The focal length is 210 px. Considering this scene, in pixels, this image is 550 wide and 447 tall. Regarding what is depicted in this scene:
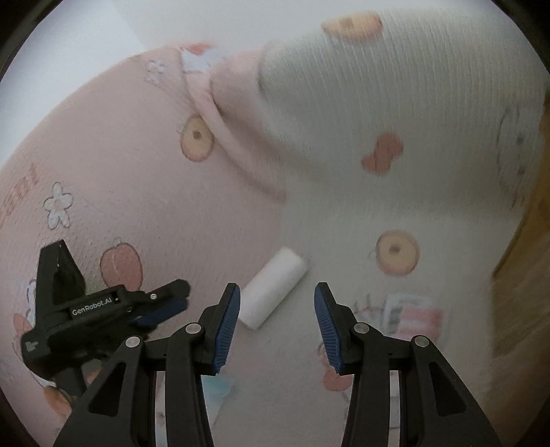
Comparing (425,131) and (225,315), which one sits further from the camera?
(425,131)

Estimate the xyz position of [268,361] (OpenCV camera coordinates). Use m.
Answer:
(-0.006, 0.130, 0.184)

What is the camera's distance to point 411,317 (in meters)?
0.15

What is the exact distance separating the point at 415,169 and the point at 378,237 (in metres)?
0.09

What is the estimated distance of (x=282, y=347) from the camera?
189mm

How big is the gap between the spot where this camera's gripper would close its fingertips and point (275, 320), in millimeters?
102

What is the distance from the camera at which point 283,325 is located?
0.20 meters

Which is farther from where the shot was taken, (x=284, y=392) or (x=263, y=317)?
(x=263, y=317)

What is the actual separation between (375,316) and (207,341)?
0.16 m

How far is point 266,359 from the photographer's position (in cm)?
18.7

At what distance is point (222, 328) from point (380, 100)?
0.21 m

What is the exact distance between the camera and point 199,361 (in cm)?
6.2

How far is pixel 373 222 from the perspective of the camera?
0.23 meters

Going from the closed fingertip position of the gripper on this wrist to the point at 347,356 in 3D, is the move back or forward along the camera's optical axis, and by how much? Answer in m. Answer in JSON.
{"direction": "back", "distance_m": 0.063}

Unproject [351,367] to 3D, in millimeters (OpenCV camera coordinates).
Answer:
(29, 51, 65)

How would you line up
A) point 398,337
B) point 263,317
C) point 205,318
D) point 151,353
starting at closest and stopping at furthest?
point 151,353 < point 205,318 < point 398,337 < point 263,317

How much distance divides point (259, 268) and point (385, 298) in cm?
16.0

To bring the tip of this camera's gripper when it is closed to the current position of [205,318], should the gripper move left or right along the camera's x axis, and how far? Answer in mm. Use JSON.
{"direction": "left", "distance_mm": 32}

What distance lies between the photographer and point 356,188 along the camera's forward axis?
22.1cm

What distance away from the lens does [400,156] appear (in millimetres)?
183

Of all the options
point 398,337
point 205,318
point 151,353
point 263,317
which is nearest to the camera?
point 151,353

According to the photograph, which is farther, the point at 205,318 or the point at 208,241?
the point at 208,241

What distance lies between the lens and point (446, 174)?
179mm

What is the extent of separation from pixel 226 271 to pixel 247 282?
0.04 m

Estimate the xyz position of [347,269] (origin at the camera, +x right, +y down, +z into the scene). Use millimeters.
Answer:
(77, 39, 214)

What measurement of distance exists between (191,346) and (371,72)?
0.23 metres

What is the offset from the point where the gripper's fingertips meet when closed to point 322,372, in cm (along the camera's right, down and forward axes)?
(4.2, 8.8, 2.5)
